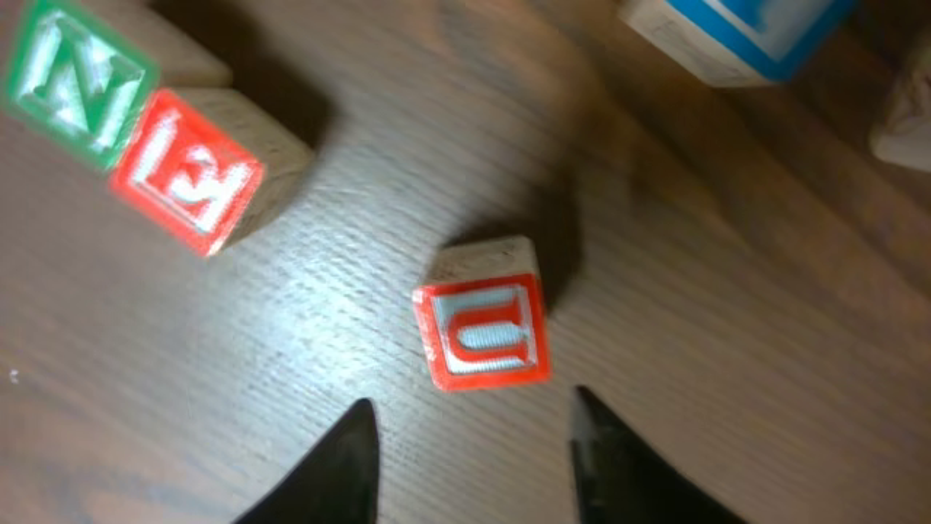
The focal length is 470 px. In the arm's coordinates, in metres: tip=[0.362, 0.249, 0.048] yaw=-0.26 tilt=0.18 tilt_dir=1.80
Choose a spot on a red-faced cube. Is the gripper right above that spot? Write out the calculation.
Red-faced cube: pixel (476, 296)
Where the gripper would land: (469, 371)
Offset right in the picture ≈ 0.001 m
Offset up in the picture ≈ 0.020 m
Picture right, in the arm's axes = (cos(yaw), sin(yaw)) = (cos(-0.26), sin(-0.26)) = (0.966, -0.257)
Picture up, in the arm's axes = (-sin(yaw), cos(yaw)) = (0.257, 0.966)
Move = offset right × picture right + offset up × picture up = 0.001 × (0.966, -0.257) + 0.020 × (0.257, 0.966) = (0.006, 0.019) m
Target = tip + move = (0.362, 0.249) + (0.006, 0.019) = (0.368, 0.268) m
Length of the move = √(0.006² + 0.019²) = 0.01992 m
Lined up (within 0.02 m)? 0.01992 < 0.02, so yes
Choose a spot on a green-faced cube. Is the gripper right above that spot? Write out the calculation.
Green-faced cube: pixel (82, 79)
Where the gripper would land: (469, 371)
Offset right in the picture ≈ -0.089 m
Offset up in the picture ≈ 0.069 m
Picture right, in the arm's axes = (cos(yaw), sin(yaw)) = (cos(-0.26), sin(-0.26)) = (0.966, -0.257)
Picture up, in the arm's axes = (-sin(yaw), cos(yaw)) = (0.257, 0.966)
Move = offset right × picture right + offset up × picture up = -0.089 × (0.966, -0.257) + 0.069 × (0.257, 0.966) = (-0.068, 0.090) m
Target = tip + move = (0.362, 0.249) + (-0.068, 0.090) = (0.294, 0.339) m
Length of the move = √((-0.068)² + 0.090²) = 0.113 m
Lined up (within 0.02 m)? 0.113 ≥ 0.02, so no
